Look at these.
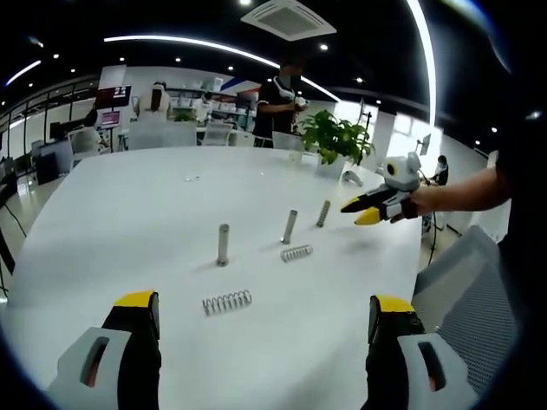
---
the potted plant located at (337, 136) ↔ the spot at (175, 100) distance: 16 feet
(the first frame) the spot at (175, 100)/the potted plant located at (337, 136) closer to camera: the potted plant located at (337, 136)
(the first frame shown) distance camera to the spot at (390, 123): 13 feet
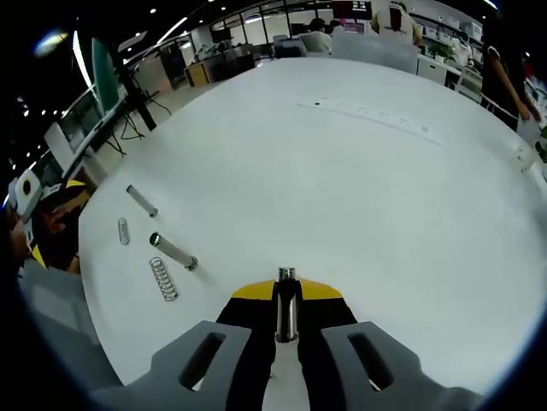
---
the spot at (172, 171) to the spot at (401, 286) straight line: 1 foot
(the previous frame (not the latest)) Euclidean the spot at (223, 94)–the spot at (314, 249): 18 feet
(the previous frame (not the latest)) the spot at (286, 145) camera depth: 5 feet
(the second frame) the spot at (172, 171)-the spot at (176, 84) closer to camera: the spot at (172, 171)
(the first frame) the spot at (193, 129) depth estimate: 4 feet
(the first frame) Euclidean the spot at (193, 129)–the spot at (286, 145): 3 feet
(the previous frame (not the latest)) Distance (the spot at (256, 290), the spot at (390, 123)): 18 feet
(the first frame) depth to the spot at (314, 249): 1 foot
